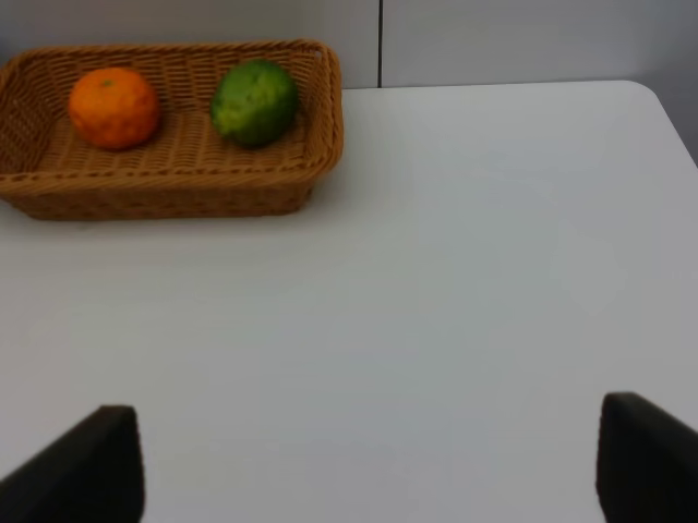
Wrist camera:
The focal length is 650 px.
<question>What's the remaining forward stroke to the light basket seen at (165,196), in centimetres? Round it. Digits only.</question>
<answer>40</answer>
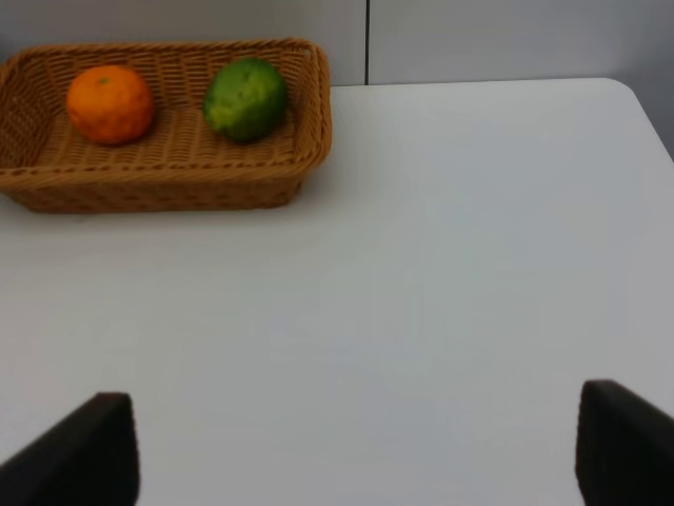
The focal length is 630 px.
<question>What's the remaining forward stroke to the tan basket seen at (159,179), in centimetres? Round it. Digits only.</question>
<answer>37</answer>
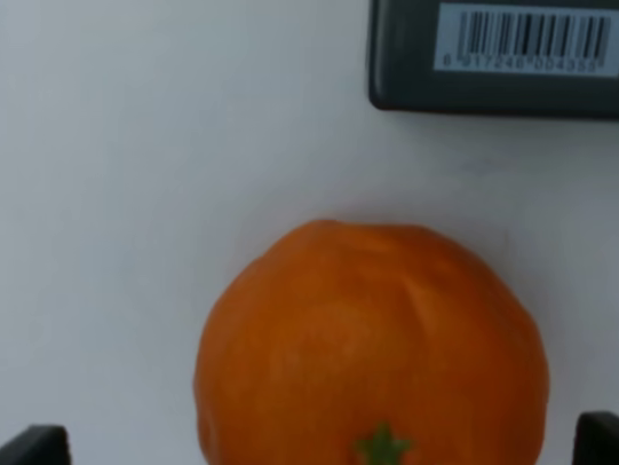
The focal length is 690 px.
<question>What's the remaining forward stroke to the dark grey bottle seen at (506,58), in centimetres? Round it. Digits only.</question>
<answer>5</answer>
